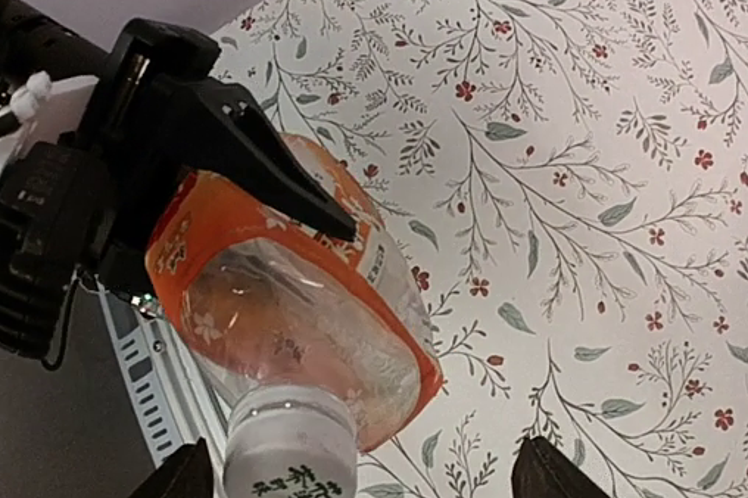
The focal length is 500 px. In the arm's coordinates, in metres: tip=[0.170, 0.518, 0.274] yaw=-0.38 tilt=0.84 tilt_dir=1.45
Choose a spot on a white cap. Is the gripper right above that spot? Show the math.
White cap: pixel (289, 478)
Where the gripper would land: (362, 467)
Gap right in the image ≈ -0.015 m
Gap up in the image ≈ -0.003 m
Image right, in the arm's axes = (cos(yaw), sin(yaw)) = (cos(-0.38), sin(-0.38)) = (0.929, -0.371)
Image up, in the arm's axes = (-sin(yaw), cos(yaw)) = (0.371, 0.929)
Move = gap right · image right + gap up · image up = -0.015 · (0.929, -0.371) + (-0.003) · (0.371, 0.929) = (-0.015, 0.003) m
New position = tip + move = (0.170, 0.518) + (-0.015, 0.003) = (0.155, 0.521) m
Distance to move = √((-0.015)² + 0.003²) = 0.015 m
Lined up (within 0.02 m)? 0.015 < 0.02, so yes
